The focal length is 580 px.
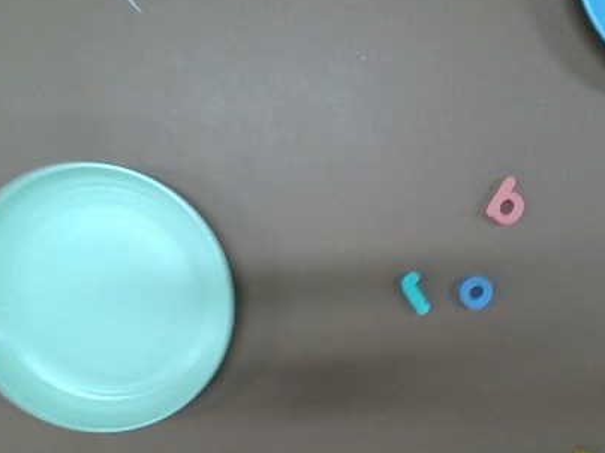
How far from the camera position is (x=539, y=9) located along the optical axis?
431 millimetres

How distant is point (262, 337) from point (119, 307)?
0.111 meters

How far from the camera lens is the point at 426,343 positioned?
446 millimetres

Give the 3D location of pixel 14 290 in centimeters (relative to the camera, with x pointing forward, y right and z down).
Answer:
(42.8, -21.5, 4.8)

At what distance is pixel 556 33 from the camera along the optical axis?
17.01 inches

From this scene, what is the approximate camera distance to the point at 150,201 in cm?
41.8

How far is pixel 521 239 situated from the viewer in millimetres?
443

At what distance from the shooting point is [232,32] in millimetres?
426

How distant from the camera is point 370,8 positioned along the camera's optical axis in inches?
16.83

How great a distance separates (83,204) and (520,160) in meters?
0.323

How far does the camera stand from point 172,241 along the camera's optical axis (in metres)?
0.427

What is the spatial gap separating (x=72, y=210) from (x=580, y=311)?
0.393 meters

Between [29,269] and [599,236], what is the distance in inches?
17.01

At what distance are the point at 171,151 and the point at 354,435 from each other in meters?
0.261

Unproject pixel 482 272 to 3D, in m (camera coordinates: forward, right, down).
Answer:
(0.444, 0.138, 0.036)

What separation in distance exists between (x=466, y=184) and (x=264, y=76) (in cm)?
16.8

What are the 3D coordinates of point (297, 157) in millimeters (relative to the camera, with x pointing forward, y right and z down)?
(433, -4, -50)

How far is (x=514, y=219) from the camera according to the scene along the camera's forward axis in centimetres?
43.4
